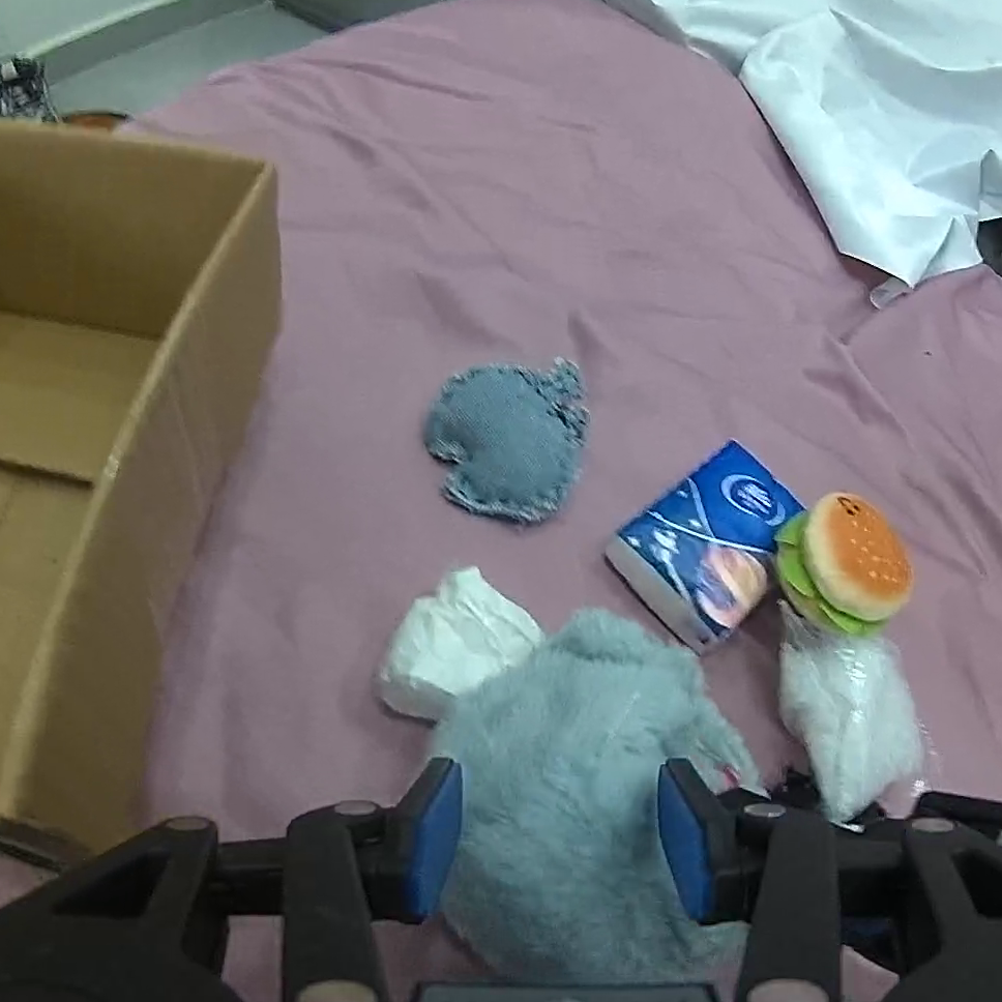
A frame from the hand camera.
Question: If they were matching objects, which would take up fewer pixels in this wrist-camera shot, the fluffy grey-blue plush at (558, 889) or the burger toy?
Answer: the burger toy

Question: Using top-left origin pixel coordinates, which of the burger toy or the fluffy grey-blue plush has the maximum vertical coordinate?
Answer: the fluffy grey-blue plush

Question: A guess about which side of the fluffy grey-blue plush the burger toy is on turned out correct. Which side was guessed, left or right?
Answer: right

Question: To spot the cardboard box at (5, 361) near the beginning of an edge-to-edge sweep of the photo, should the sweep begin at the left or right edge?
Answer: left

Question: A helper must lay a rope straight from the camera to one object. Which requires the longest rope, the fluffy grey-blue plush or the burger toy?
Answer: the burger toy

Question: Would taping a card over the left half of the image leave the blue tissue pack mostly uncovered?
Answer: yes

